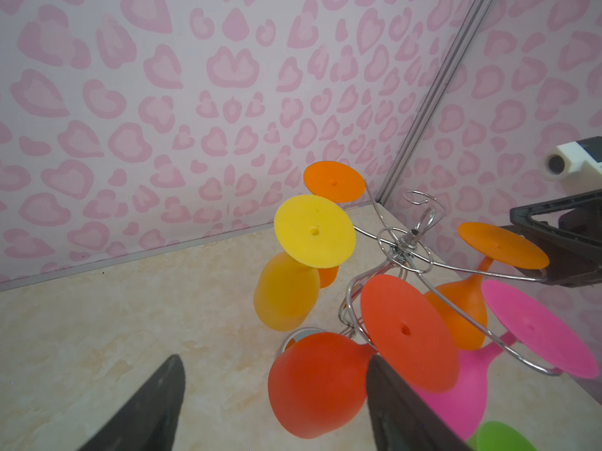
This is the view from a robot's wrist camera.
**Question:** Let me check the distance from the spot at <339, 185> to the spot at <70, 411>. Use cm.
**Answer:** 49.1

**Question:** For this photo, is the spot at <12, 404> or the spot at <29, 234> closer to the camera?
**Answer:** spot at <12, 404>

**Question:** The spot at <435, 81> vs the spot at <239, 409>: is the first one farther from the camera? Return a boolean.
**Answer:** True

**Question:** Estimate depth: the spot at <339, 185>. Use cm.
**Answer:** 31.4

